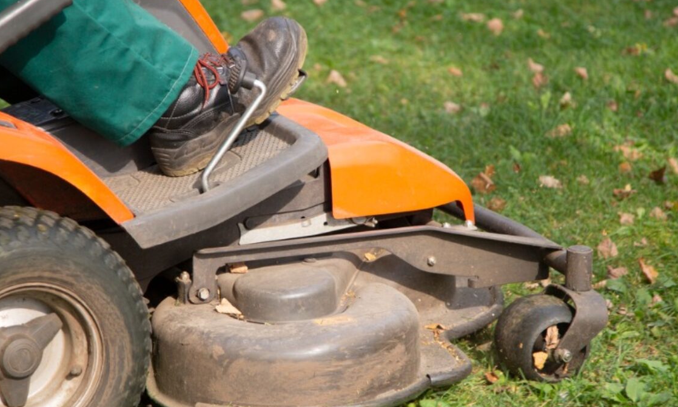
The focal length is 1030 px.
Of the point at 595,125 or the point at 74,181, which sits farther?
the point at 595,125

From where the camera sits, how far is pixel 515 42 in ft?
21.4

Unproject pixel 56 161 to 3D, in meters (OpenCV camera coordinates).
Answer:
(-0.67, -0.10, 2.44)

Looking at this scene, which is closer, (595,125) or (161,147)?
(161,147)

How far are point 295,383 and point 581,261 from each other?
102cm

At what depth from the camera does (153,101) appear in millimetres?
2713

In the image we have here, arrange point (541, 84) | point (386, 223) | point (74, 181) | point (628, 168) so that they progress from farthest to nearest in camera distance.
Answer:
point (541, 84) → point (628, 168) → point (386, 223) → point (74, 181)

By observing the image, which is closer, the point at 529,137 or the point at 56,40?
the point at 56,40

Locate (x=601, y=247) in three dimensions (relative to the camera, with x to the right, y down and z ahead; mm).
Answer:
(1035, 175, 4115)

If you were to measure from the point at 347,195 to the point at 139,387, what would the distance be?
849 millimetres

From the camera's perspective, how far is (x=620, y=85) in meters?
5.69

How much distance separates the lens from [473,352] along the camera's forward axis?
339 centimetres

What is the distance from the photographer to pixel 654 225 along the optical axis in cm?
432

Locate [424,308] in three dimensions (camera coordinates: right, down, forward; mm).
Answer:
(276, 340, 3355)

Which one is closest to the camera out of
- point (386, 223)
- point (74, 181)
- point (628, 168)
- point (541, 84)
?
point (74, 181)

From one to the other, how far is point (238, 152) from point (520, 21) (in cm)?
433

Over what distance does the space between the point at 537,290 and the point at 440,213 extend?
0.67 meters

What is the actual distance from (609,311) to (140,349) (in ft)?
5.96

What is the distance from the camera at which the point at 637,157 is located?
495 centimetres

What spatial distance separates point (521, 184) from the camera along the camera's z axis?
464 centimetres

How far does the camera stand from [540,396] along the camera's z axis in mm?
3091

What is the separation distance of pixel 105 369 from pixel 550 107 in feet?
11.4

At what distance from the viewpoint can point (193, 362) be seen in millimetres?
2673
